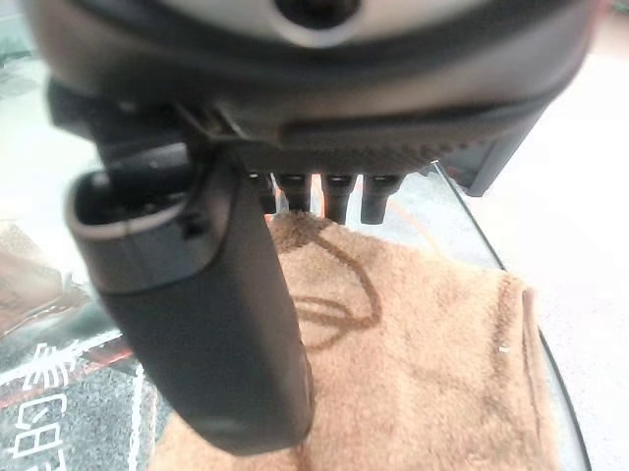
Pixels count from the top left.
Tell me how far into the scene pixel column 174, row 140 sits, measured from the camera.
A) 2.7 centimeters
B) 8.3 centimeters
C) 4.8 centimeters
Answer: C)
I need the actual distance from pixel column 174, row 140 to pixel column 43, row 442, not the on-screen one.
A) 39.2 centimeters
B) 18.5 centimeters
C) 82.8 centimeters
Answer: B)
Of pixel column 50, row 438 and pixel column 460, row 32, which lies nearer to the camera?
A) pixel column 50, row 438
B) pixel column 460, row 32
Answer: B)
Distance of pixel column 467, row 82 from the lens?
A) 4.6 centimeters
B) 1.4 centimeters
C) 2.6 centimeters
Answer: A)
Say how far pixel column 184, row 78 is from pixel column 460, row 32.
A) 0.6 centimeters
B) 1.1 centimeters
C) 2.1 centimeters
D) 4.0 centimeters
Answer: D)
